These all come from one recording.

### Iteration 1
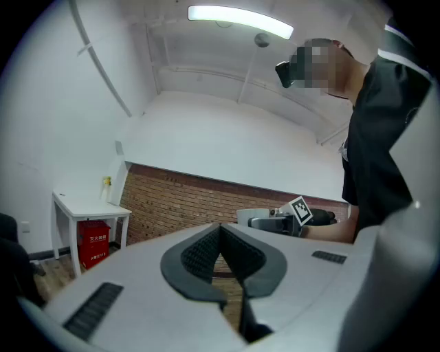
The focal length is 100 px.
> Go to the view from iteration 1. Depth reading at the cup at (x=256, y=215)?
Approx. 0.21 m.

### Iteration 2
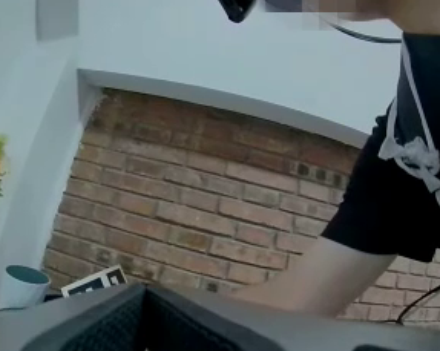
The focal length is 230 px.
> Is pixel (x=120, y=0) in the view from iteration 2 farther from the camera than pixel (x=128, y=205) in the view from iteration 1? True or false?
False.
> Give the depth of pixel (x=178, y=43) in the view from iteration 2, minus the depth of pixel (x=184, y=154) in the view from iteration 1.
-0.78 m.
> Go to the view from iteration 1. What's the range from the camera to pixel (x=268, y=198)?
Approx. 1.53 m.
